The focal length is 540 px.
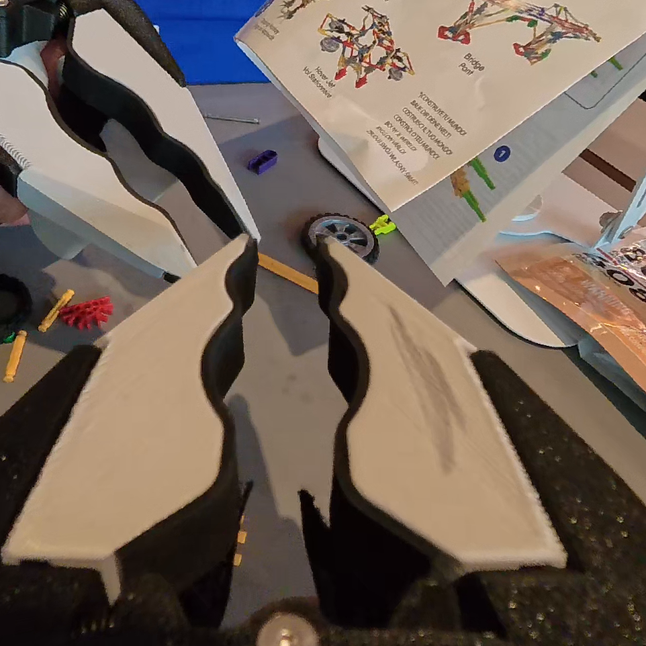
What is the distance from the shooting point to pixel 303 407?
0.24m

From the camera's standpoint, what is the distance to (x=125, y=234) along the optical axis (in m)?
0.16

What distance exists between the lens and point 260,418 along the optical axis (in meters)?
0.23

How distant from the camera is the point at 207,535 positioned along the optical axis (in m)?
0.07

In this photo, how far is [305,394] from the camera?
0.24 metres

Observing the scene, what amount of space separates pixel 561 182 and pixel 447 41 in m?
0.25

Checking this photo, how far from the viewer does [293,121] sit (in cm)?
40.6

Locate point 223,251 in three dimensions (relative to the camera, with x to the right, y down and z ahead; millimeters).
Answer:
(-24, -17, 122)

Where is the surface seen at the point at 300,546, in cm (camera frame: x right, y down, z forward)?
(-0.9, 8.0, 19.8)

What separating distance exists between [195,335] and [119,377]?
1.6cm

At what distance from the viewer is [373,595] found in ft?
0.62

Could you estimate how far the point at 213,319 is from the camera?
101 mm

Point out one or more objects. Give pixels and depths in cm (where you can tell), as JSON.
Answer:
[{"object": "instruction sheet", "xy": [486, 6], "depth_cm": 19.3}, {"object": "wheel", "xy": [340, 236]}, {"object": "red connector", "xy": [84, 313], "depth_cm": 24.3}]
